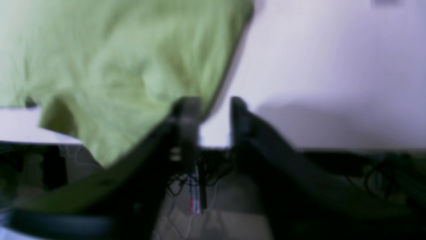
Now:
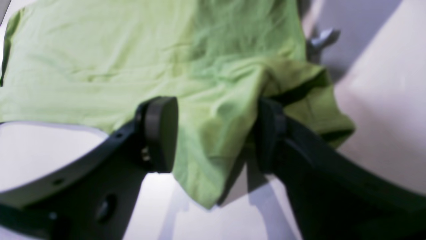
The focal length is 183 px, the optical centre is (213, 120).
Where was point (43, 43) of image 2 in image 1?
out of view
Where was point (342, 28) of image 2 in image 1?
out of view
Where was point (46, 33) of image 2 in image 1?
out of view
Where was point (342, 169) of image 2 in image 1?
on the gripper
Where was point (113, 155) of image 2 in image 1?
on the gripper
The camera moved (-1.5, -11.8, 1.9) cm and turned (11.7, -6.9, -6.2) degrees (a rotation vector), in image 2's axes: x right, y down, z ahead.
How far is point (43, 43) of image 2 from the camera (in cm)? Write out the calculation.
Match in image 1: out of view, so can't triangulate
Depth ~ 25.7 cm
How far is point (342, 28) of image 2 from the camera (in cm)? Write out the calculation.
Match in image 1: out of view, so can't triangulate
Depth ~ 13.9 cm
